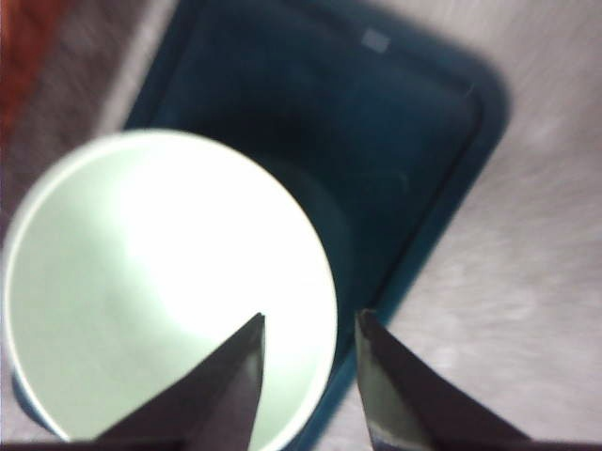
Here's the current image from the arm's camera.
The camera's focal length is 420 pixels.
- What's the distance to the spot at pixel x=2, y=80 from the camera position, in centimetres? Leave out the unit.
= 19.7
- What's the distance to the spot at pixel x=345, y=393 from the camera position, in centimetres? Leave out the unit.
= 21.5
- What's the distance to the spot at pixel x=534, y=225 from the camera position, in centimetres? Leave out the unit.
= 19.5
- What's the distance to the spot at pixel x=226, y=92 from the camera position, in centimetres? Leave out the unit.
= 20.4
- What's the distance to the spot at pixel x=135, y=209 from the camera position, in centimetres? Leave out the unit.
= 18.3
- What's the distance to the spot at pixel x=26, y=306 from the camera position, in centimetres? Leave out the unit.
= 17.2
